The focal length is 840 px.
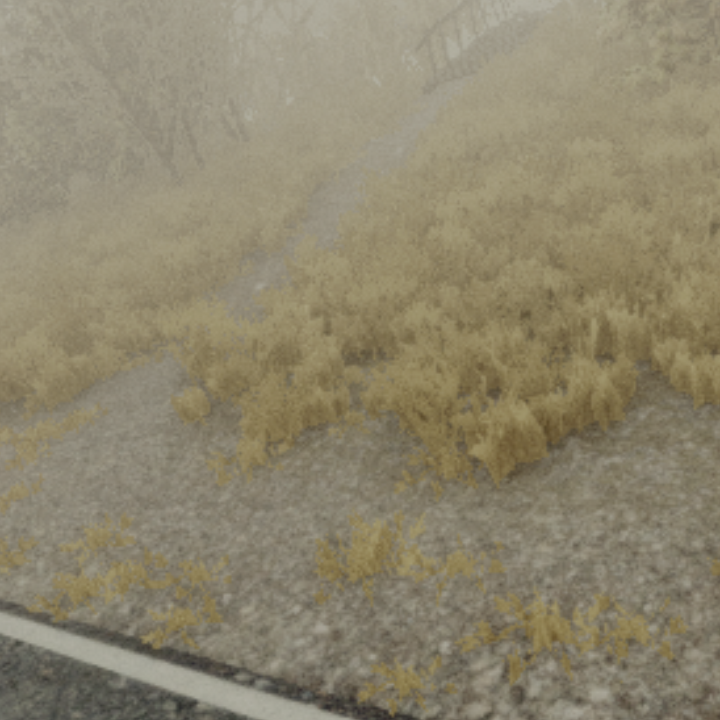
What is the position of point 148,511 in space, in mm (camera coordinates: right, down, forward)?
(-1613, 1151, 6161)

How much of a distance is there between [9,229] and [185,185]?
17.4ft

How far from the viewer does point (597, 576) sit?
4238 mm

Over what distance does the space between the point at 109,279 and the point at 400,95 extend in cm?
837

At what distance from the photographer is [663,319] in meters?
6.16

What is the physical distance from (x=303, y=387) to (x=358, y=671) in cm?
329

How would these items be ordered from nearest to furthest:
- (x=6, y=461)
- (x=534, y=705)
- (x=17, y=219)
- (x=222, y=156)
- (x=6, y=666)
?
(x=534, y=705) → (x=6, y=666) → (x=6, y=461) → (x=222, y=156) → (x=17, y=219)

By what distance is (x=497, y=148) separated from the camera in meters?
11.6

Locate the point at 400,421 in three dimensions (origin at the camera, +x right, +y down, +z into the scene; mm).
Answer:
(271, 476, 6116)

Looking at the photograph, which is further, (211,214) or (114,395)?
(211,214)

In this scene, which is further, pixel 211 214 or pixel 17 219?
pixel 17 219

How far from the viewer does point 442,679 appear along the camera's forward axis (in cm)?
383

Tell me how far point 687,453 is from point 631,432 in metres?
0.41

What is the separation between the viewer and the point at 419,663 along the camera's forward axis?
396cm

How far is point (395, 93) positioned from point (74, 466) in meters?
12.4

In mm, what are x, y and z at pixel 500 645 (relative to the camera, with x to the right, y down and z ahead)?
(675, 1384, 3973)

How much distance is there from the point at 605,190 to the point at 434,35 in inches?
508

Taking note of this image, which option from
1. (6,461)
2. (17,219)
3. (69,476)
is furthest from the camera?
(17,219)

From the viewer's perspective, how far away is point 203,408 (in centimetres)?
740

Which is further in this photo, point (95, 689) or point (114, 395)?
point (114, 395)

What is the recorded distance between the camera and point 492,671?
381cm

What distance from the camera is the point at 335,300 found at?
8.51m

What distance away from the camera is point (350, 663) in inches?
161
